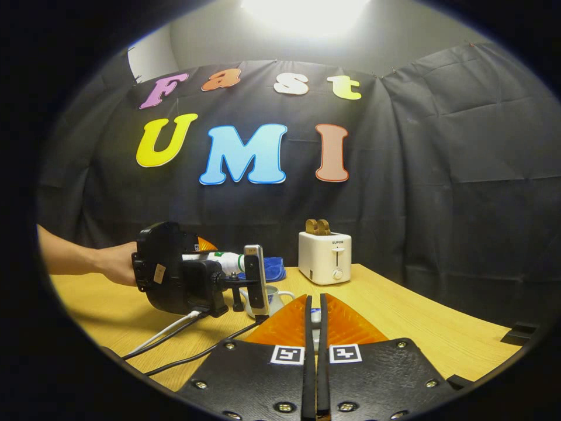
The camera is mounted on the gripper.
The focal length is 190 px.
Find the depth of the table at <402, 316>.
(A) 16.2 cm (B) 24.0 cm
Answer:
(B)
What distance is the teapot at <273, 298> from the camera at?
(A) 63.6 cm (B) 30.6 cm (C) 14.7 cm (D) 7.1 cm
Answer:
(B)
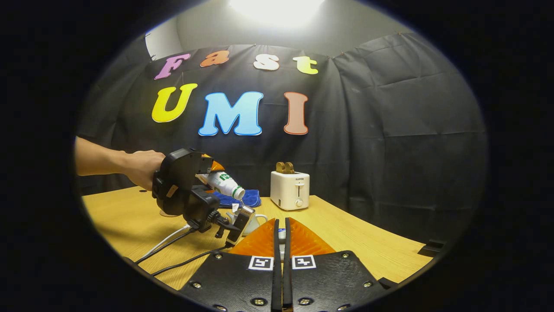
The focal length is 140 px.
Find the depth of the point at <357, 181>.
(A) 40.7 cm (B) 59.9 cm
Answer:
(B)
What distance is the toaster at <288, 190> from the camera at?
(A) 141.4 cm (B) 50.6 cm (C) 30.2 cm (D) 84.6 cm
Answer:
(B)
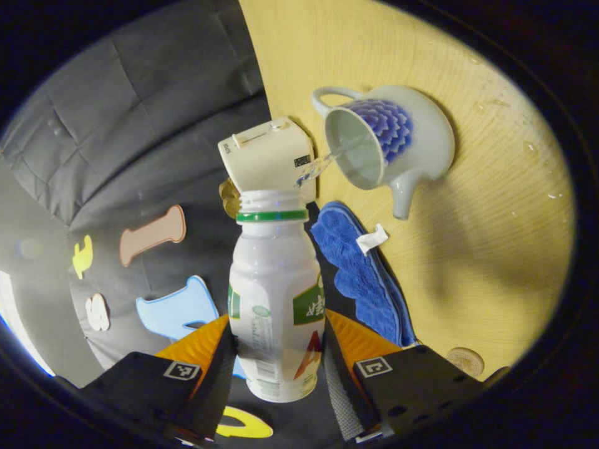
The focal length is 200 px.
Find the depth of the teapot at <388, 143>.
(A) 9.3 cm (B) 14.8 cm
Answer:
(A)
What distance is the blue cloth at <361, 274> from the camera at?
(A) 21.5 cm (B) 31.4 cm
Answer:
(B)
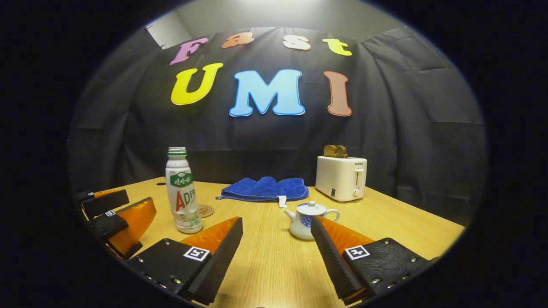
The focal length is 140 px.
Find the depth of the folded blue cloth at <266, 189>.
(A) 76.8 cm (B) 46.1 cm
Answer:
(B)
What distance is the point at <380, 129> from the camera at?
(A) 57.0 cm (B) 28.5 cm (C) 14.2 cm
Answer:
(A)
